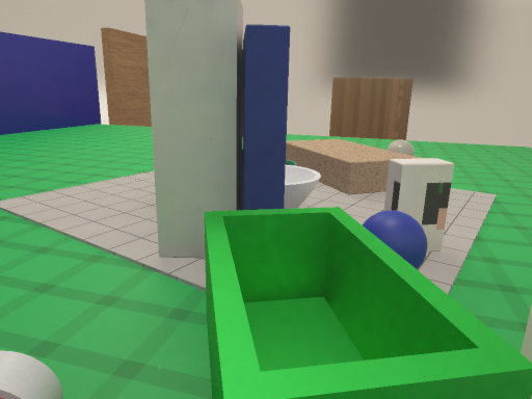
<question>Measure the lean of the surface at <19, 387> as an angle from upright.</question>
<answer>50 degrees.</answer>
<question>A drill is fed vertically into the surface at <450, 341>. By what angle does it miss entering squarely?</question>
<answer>90 degrees.</answer>
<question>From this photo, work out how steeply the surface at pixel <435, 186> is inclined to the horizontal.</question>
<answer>90 degrees.</answer>
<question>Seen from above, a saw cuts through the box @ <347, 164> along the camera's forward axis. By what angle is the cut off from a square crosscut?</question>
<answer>67 degrees.</answer>
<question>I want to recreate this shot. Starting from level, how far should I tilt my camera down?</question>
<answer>16 degrees.</answer>
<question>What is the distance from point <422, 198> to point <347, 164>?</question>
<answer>158 millimeters.</answer>
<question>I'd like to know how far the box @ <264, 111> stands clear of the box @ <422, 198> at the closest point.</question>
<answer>77 millimeters.</answer>
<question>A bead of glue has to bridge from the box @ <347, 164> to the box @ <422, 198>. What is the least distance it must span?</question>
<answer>134 millimeters.</answer>
